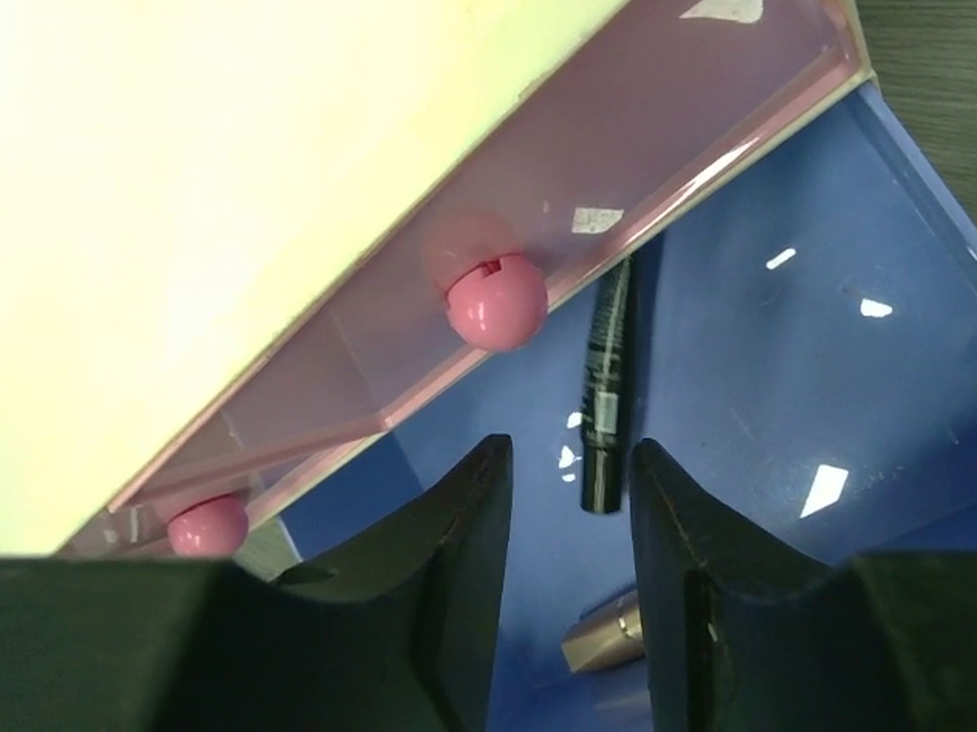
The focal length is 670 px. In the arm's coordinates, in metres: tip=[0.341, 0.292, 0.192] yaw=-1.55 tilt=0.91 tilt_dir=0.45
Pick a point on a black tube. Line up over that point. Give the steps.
Black tube: pixel (609, 376)
Spot straight below the gripper: (695, 404)
Error right in the image ≈ -0.023 m
Error up in the image ≈ 0.010 m
Image right, in the arm's axes = (cos(yaw), sin(yaw)) = (cos(-1.55), sin(-1.55)) = (0.021, -1.000)
Image up, in the arm's axes = (-sin(yaw), cos(yaw)) = (1.000, 0.021)
Move = error right * image right + error up * image up = -0.023 * (0.021, -1.000) + 0.010 * (1.000, 0.021) = (0.010, 0.023) m
Goal = tip + move = (0.341, 0.292) + (0.010, 0.023) = (0.351, 0.315) m
Length of the move = sqrt(0.010^2 + 0.023^2) = 0.025 m
Already lined up (within 0.02 m)? 0.025 >= 0.02, so no
